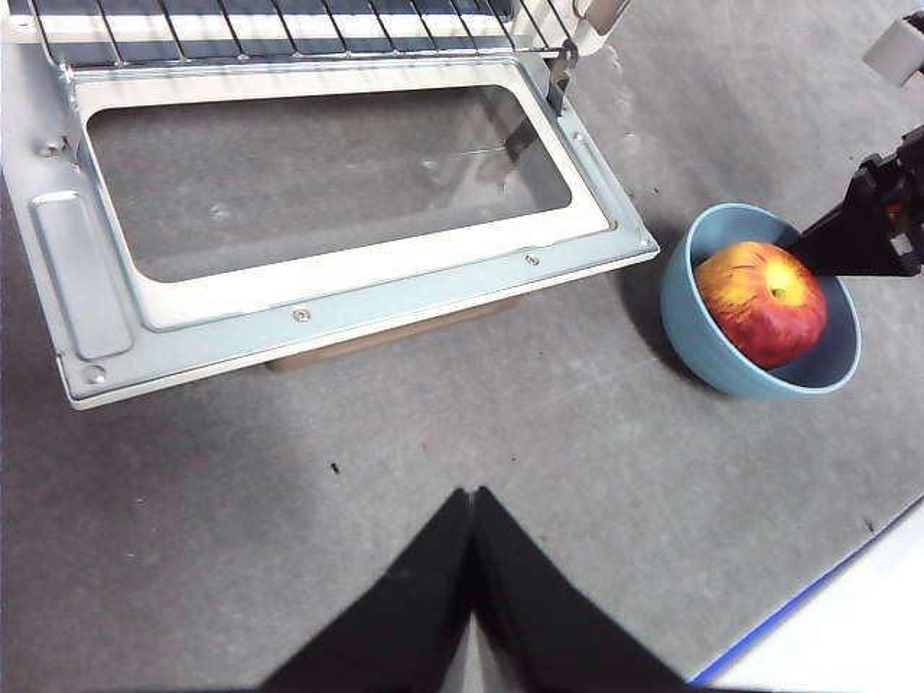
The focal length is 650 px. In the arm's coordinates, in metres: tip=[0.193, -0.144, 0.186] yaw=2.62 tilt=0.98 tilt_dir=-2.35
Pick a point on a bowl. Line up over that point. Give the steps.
Bowl: pixel (826, 367)
Going straight down, the gripper lands at: (326, 645)
Offset right in the picture ≈ 0.254 m
Offset up in the picture ≈ 0.147 m
Picture right, in the arm's axes = (cos(yaw), sin(yaw)) = (cos(2.62), sin(2.62)) = (-0.867, 0.498)
Picture up, in the arm's axes = (-sin(yaw), cos(yaw)) = (-0.498, -0.867)
Move = offset right * picture right + offset up * picture up = 0.254 * (-0.867, 0.498) + 0.147 * (-0.498, -0.867) = (-0.293, -0.001) m
Target = tip + move = (0.193, -0.144) + (-0.293, -0.001) = (-0.100, -0.145) m
Distance to move = sqrt((-0.293)^2 + (-0.001)^2) = 0.293 m
Lined up already (within 0.02 m)? 0.293 >= 0.02, so no
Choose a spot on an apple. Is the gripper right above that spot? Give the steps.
Apple: pixel (761, 296)
Going straight down, the gripper lands at: (326, 645)
Offset right in the picture ≈ 0.200 m
Offset up in the picture ≈ 0.169 m
Picture right, in the arm's axes = (cos(yaw), sin(yaw)) = (cos(2.62), sin(2.62)) = (-0.867, 0.498)
Picture up, in the arm's axes = (-sin(yaw), cos(yaw)) = (-0.498, -0.867)
Move = offset right * picture right + offset up * picture up = 0.200 * (-0.867, 0.498) + 0.169 * (-0.498, -0.867) = (-0.258, -0.047) m
Target = tip + move = (0.193, -0.144) + (-0.258, -0.047) = (-0.065, -0.191) m
Distance to move = sqrt((-0.258)^2 + (-0.047)^2) = 0.262 m
Lined up (within 0.02 m)? 0.262 >= 0.02, so no
